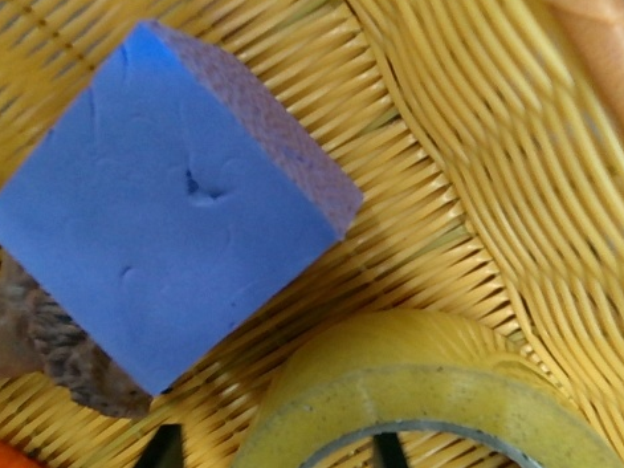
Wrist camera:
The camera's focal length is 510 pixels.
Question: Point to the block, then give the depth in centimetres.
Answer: <170, 211>, 11.5 centimetres

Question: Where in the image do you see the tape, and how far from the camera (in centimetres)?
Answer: <441, 375>, 11.7 centimetres

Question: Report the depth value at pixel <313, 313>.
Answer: I'd say 17.3 centimetres.

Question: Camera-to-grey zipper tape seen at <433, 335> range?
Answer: The camera can't see the grey zipper tape from here.

